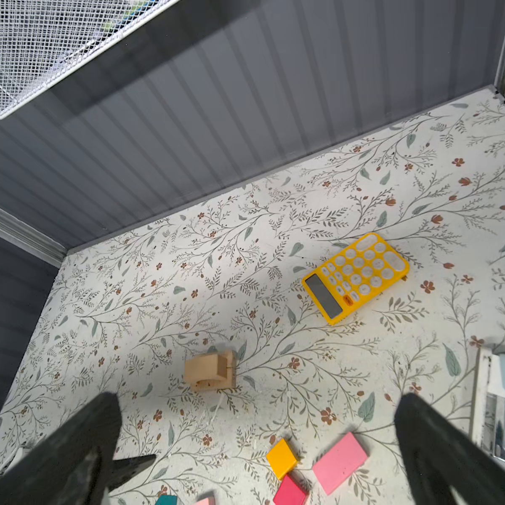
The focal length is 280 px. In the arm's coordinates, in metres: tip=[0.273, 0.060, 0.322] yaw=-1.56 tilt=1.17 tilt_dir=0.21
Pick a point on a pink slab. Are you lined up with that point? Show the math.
Pink slab: pixel (344, 458)
Going straight down, the gripper lands at: (371, 456)
Gap right in the picture ≈ -0.029 m
Gap up in the picture ≈ -0.001 m
Picture right, in the arm's axes = (cos(yaw), sin(yaw)) = (cos(-1.56), sin(-1.56)) = (0.011, -1.000)
Picture up, in the arm's axes = (-sin(yaw), cos(yaw)) = (1.000, 0.011)
Move = gap right × picture right + gap up × picture up = -0.029 × (0.011, -1.000) + (-0.001) × (1.000, 0.011) = (-0.001, 0.029) m
Target = tip + move = (0.273, 0.060) + (-0.001, 0.029) = (0.272, 0.089) m
Length of the move = √((-0.001)² + 0.029²) = 0.029 m
Lined up (within 0.02 m)? 0.029 ≥ 0.02, so no
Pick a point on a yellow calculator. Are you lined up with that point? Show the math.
Yellow calculator: pixel (366, 267)
Going straight down, the gripper lands at: (371, 456)
Gap right in the picture ≈ 0.047 m
Gap up in the picture ≈ 0.215 m
Picture right, in the arm's axes = (cos(yaw), sin(yaw)) = (cos(-1.56), sin(-1.56)) = (0.011, -1.000)
Picture up, in the arm's axes = (-sin(yaw), cos(yaw)) = (1.000, 0.011)
Move = gap right × picture right + gap up × picture up = 0.047 × (0.011, -1.000) + 0.215 × (1.000, 0.011) = (0.216, -0.045) m
Target = tip + move = (0.273, 0.060) + (0.216, -0.045) = (0.489, 0.015) m
Length of the move = √(0.216² + (-0.045)²) = 0.221 m
Lined up (within 0.02 m)? 0.221 ≥ 0.02, so no
